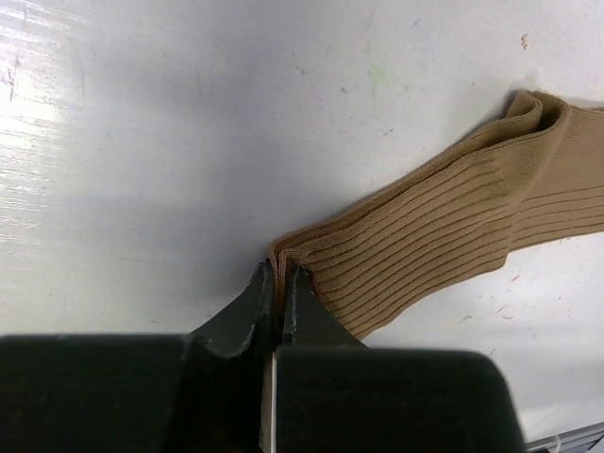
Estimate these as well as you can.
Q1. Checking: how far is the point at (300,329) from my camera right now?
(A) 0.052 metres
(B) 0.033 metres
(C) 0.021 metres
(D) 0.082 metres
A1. D

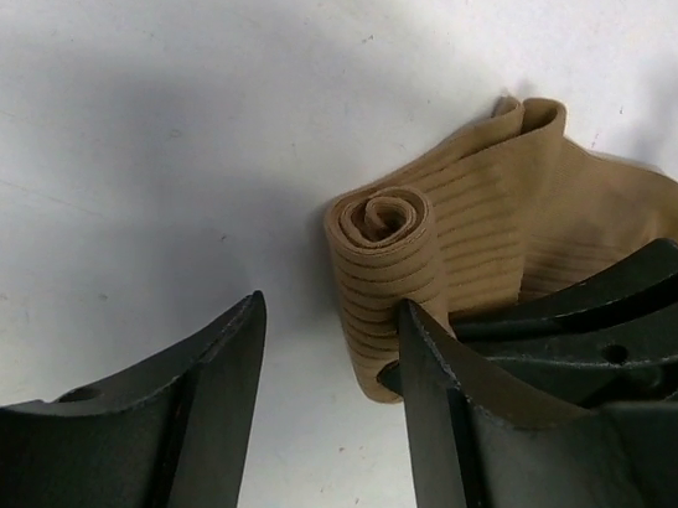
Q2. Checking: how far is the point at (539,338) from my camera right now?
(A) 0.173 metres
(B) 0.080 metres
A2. A

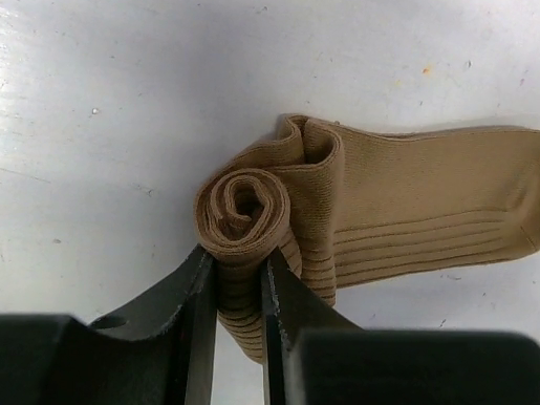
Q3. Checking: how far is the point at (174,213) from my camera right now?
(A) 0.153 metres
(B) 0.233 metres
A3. A

